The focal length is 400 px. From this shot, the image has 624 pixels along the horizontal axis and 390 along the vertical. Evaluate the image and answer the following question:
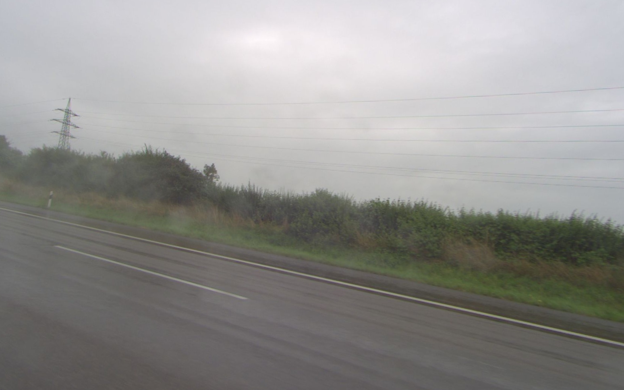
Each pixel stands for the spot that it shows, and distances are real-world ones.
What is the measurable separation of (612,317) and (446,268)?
5501 mm

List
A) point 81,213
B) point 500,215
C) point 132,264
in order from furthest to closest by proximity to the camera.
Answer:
point 81,213, point 500,215, point 132,264

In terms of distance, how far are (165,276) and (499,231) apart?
1356 centimetres

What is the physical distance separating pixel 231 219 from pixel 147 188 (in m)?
8.04

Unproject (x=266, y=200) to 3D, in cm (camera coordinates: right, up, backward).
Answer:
(-262, -30, -2256)

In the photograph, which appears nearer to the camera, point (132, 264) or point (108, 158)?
point (132, 264)

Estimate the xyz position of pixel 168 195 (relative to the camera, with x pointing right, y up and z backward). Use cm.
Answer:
(-910, -4, -2492)

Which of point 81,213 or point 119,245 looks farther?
point 81,213

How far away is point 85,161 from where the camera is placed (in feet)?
107

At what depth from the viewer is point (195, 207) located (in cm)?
2375

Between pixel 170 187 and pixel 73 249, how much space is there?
664 inches

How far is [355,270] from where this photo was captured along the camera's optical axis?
13558mm

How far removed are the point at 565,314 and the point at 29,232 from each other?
14.6m

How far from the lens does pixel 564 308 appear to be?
36.1ft

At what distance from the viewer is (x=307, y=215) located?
19819mm

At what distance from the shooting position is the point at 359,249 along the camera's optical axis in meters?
17.2

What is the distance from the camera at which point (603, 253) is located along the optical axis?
47.7ft

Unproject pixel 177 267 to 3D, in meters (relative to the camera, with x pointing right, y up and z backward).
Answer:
(-3.07, -1.59, -8.83)

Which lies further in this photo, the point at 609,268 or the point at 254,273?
the point at 609,268

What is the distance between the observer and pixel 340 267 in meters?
14.1

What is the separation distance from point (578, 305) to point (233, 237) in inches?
516

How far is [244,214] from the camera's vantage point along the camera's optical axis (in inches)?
867

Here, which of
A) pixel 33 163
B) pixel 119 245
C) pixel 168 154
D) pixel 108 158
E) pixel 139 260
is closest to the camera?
pixel 139 260
